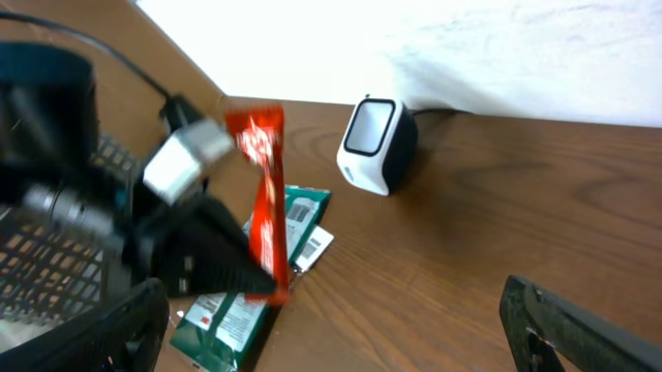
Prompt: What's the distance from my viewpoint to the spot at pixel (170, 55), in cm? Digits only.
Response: 102.0

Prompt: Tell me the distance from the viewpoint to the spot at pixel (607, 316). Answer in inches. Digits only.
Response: 10.9

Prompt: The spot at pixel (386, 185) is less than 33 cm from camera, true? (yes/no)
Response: no

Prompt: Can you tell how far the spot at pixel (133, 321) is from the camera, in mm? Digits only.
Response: 80

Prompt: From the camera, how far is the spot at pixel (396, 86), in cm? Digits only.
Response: 55.3

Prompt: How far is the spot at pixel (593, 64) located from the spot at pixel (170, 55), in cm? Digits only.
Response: 105.2

